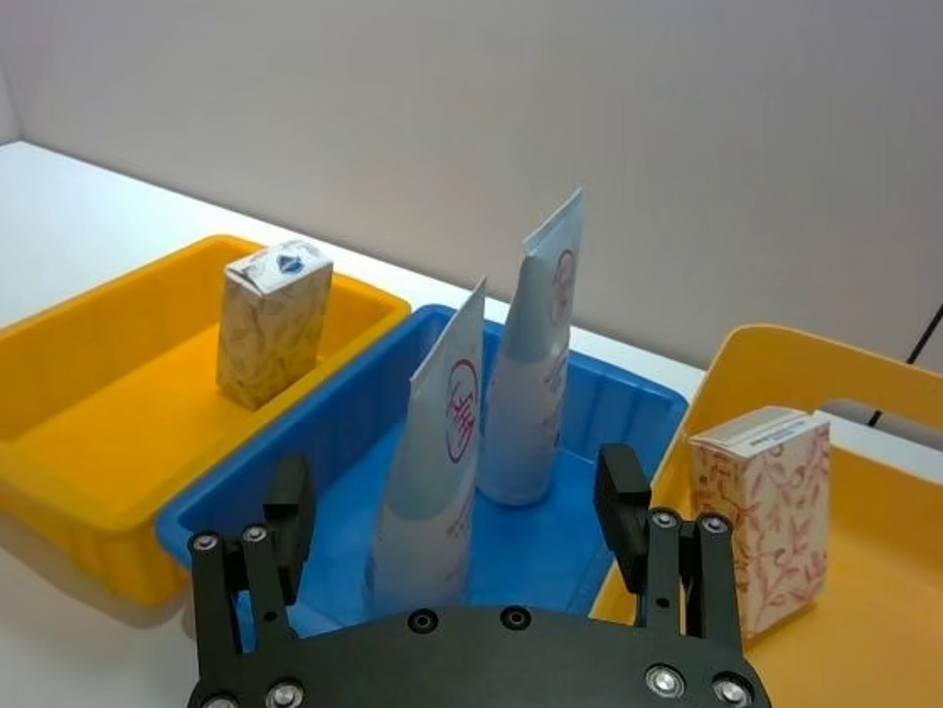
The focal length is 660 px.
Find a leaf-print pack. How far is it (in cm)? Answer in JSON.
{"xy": [761, 518], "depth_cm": 30.0}
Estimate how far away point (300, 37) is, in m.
0.54
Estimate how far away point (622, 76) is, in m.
0.44
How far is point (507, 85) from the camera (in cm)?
48.1
